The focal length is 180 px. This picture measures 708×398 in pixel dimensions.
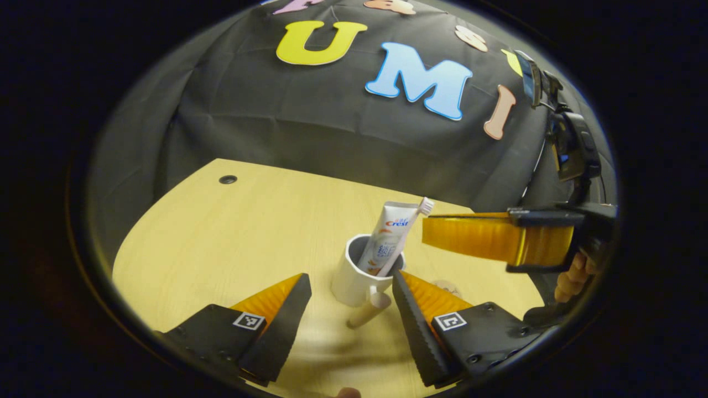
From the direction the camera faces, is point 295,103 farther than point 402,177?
No

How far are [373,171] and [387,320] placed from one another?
58.1 centimetres

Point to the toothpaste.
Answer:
(387, 237)

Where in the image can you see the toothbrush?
(425, 205)

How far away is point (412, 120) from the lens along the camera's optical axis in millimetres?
572

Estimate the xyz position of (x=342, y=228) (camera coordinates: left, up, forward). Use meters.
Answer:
(0.028, -0.064, 0.431)

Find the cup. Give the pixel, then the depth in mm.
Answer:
(354, 278), 197 mm

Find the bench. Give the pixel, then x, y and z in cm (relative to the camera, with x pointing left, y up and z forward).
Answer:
(233, 232), at (24.9, -6.4, 30.0)

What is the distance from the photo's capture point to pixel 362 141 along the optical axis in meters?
0.615

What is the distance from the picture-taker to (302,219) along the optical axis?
412 millimetres

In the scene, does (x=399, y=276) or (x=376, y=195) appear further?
(x=376, y=195)

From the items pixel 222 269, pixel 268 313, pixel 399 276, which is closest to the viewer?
pixel 268 313

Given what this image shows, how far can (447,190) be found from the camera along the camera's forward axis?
74.4cm

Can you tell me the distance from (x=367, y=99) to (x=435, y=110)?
0.264m

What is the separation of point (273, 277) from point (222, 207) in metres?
0.251

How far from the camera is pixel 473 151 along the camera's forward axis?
64.1cm

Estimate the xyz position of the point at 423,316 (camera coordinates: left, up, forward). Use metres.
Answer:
(-0.040, -0.072, 0.077)

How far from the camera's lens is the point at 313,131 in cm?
58.2

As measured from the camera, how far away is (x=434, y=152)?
64.5cm

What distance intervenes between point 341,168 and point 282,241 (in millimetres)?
428

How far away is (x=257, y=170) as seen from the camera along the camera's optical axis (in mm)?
572
